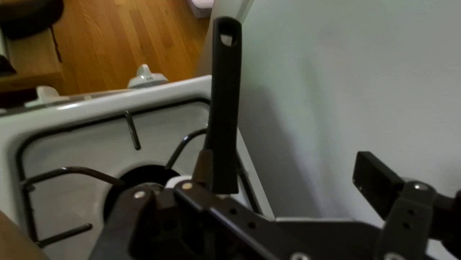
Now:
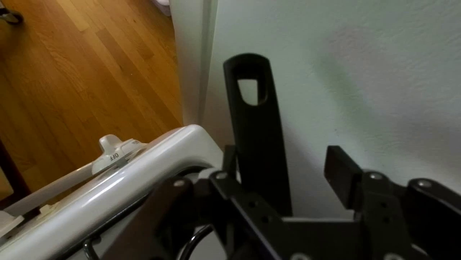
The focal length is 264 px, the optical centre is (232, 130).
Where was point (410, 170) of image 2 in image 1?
[338, 129]
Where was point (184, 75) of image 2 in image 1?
[204, 56]
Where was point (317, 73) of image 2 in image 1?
[301, 58]
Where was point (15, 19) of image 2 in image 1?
out of view
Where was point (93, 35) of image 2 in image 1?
[126, 11]
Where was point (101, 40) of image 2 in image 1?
[132, 18]
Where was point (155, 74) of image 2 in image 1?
[169, 62]
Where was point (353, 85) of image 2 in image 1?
[319, 67]
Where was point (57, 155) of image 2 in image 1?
hidden
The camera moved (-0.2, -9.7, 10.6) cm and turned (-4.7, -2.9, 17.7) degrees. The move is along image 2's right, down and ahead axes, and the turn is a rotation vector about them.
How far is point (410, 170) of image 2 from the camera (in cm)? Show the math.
In image 1: (338, 129)
Lens distortion: small
Without the rotation = (338, 129) rotated by (4.7, 2.9, -17.7) degrees = (346, 72)
Disparity in y = 72 − 170 = -98 px
Pixels from centre = 72 − 130 = -58 px
Depth = (focal length × move down − pixels from centre × move ahead) ÷ disparity = (264 × (-9.7) − (-58) × 10.6) ÷ (-98) = (-2560.8 − (-614.8)) ÷ (-98) = -1946 ÷ (-98) = 19.9 cm
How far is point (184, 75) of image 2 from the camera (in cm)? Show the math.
In image 1: (204, 56)
Lens distortion: small
Without the rotation = (204, 56) rotated by (4.7, 2.9, -17.7) degrees = (192, 43)
Disparity in y = 43 − 75 = -32 px
Pixels from centre = 43 − 130 = -87 px
Depth = (focal length × move down − pixels from centre × move ahead) ÷ disparity = (264 × (-9.7) − (-87) × 10.6) ÷ (-32) = (-2560.8 − (-922.2)) ÷ (-32) = -1638.6 ÷ (-32) = 51.2 cm
